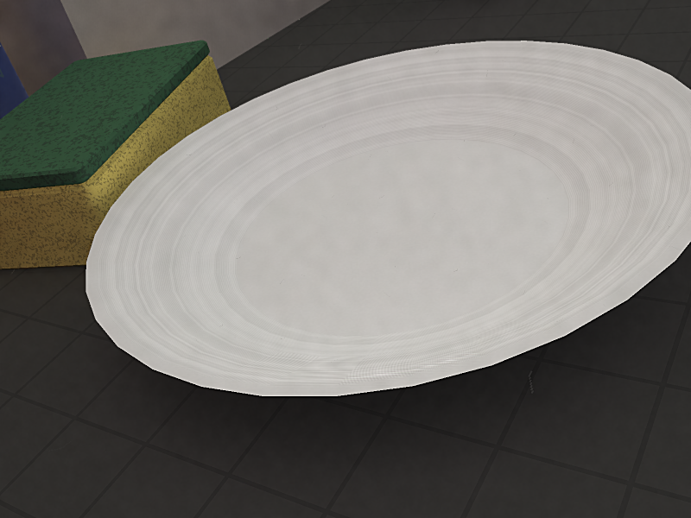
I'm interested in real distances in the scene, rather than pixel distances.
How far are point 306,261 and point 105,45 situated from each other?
0.193 meters

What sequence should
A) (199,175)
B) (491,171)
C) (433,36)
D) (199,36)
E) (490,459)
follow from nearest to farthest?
(490,459)
(491,171)
(199,175)
(433,36)
(199,36)

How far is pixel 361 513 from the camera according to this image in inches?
6.15

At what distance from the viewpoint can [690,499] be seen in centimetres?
14.1

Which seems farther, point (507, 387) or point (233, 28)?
point (233, 28)

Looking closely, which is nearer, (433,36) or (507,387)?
(507,387)

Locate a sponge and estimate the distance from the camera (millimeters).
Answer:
[94, 145], 251 millimeters

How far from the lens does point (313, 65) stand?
378 mm

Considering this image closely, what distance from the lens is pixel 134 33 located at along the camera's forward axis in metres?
0.367

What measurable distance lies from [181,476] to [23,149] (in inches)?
5.77

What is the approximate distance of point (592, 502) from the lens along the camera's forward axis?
0.145m

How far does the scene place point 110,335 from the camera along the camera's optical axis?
188 mm

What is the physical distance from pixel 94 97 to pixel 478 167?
153mm

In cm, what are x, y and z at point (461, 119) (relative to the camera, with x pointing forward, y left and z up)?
(27.3, -4.2, 5.1)

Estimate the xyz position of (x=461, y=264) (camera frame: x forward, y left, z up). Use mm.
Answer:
(209, -32, -2)

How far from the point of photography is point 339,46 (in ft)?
1.283

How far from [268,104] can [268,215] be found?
0.183 feet

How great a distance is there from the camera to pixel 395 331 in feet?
0.634
